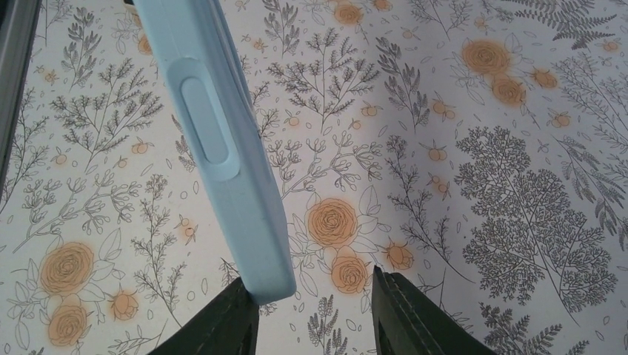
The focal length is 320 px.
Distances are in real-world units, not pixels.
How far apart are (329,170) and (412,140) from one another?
0.077 meters

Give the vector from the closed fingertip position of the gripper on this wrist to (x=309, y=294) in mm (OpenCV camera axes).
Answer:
(-6, 48, 133)

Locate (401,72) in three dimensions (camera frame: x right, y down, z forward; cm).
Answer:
(8.1, -10.1, 29.9)

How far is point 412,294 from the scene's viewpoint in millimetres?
76

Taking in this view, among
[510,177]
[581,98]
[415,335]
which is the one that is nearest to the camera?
[415,335]

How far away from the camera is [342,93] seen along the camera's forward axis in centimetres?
29.1

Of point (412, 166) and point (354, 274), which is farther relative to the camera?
point (412, 166)

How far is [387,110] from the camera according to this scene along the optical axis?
28.4 centimetres

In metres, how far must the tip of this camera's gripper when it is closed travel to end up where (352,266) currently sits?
0.145

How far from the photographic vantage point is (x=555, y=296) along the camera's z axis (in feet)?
0.736

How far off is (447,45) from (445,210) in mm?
170

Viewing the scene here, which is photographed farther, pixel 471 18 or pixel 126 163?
pixel 471 18

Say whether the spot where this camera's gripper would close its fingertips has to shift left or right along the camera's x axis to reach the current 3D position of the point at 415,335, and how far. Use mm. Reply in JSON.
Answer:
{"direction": "right", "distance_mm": 19}

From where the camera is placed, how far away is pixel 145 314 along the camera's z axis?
22.5cm

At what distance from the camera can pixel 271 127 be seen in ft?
0.917

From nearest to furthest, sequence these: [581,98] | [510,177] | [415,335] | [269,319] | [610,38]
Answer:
1. [415,335]
2. [269,319]
3. [510,177]
4. [581,98]
5. [610,38]

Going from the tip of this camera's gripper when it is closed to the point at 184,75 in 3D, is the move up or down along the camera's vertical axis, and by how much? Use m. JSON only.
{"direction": "up", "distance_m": 0.056}

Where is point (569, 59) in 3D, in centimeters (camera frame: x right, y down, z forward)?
(24.3, -11.6, 30.1)

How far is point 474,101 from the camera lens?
11.24 inches

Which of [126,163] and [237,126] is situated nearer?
[237,126]

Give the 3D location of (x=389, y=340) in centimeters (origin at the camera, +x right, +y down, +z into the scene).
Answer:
(2.0, 4.4, 8.7)

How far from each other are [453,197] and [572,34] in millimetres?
222

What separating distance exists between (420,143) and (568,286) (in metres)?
0.149

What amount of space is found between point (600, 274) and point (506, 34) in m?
0.231

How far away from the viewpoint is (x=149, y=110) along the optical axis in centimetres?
28.8

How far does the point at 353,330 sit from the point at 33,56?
1.297 feet

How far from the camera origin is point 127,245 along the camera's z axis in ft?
0.799
